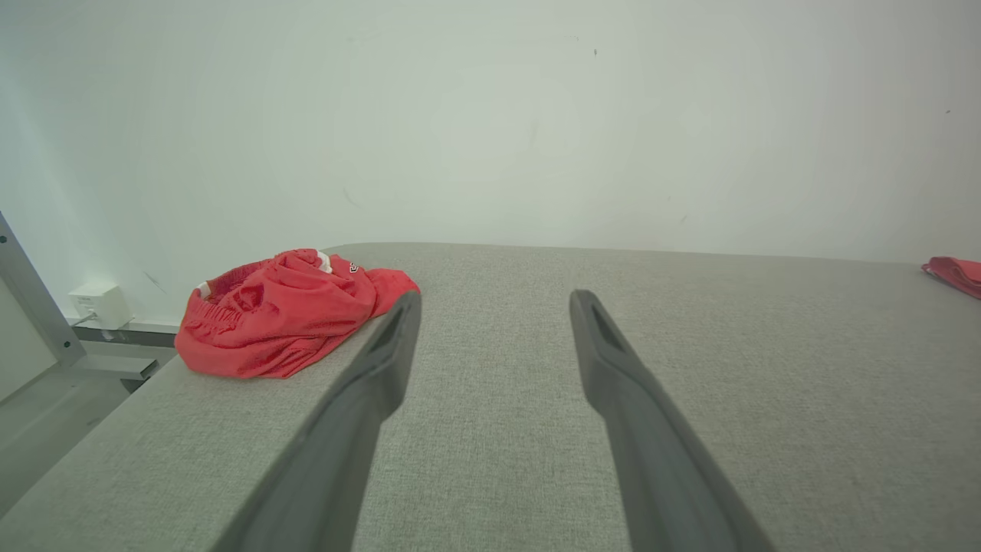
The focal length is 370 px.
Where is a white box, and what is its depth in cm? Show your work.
Location: (99, 303)
Opposite edges: (89, 283), (112, 329)
Span in the image = sqrt((112 - 89)**2 + (329 - 283)**2) = 51 px
True span ~ 11.1 cm
Distance from the camera = focal length * true span / span in the image = 370 * 11.1 / 51 = 80.5 cm
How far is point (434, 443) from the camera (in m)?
0.23
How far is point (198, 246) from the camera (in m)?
0.73
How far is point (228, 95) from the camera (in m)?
0.60
